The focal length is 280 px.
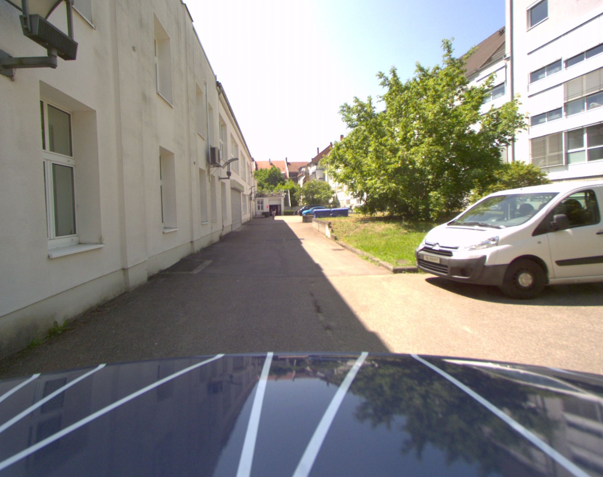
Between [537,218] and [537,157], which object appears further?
[537,157]

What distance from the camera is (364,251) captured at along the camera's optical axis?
8903mm

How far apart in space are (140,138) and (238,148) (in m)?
20.1

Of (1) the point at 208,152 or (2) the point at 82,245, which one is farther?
(1) the point at 208,152

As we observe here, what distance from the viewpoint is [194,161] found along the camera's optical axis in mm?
9583

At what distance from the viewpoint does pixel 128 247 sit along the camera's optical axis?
16.9 feet

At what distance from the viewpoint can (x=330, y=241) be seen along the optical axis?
12447 mm

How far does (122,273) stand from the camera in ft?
16.3

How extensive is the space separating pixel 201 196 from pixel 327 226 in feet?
21.3

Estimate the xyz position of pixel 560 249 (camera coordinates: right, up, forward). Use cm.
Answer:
(400, -14, 492)

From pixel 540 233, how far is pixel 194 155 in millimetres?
9566

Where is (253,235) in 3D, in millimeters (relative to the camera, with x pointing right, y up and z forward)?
(-3212, 232, 17828)

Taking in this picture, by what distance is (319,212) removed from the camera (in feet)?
66.7

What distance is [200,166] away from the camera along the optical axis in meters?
10.9

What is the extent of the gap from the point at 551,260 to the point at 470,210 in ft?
5.90

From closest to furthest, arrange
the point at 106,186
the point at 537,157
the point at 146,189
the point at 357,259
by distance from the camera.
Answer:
the point at 106,186 → the point at 146,189 → the point at 357,259 → the point at 537,157

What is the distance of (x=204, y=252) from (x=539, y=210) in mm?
9772

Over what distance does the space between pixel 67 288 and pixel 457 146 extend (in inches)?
527

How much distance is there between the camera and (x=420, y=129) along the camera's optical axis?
12.2 m

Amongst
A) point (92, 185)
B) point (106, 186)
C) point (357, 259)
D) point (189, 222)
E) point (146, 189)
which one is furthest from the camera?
point (189, 222)

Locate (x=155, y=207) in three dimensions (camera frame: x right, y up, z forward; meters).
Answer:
(-3.67, 0.77, 6.57)

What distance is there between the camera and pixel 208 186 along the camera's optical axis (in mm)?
12143

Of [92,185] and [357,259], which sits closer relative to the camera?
[92,185]
